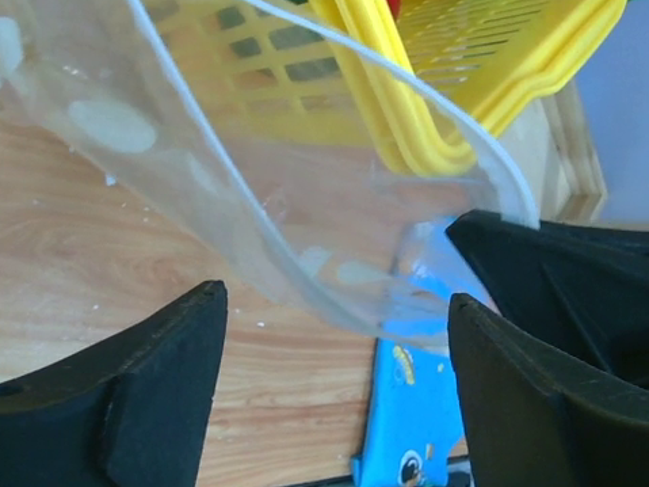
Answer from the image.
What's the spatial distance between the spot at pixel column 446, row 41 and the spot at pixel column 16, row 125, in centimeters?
approx 26.8cm

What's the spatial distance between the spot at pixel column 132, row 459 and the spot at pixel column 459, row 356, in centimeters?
approx 7.9cm

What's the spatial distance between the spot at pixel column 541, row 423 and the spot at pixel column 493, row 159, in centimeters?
approx 12.0cm

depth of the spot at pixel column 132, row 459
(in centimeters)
I'd estimate 8.7cm.

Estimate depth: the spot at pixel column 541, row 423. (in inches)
Maybe 3.1in.

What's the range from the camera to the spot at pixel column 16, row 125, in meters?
0.317m from the camera.

